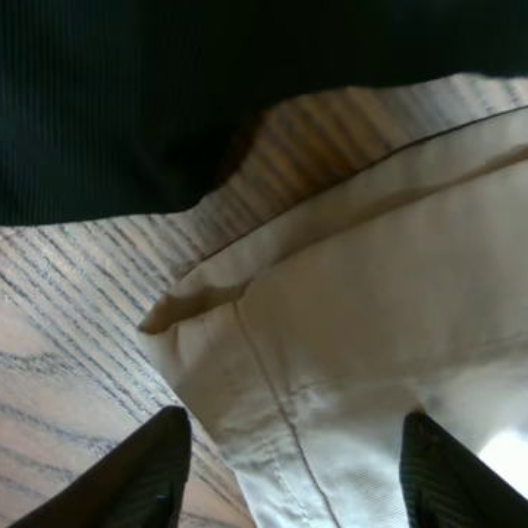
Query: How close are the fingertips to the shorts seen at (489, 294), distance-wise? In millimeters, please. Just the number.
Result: 47
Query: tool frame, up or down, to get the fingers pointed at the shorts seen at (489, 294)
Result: up
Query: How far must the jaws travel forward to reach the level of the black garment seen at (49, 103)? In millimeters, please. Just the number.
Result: 8
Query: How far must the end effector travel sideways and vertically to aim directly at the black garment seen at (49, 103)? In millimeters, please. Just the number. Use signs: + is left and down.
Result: 39, -62
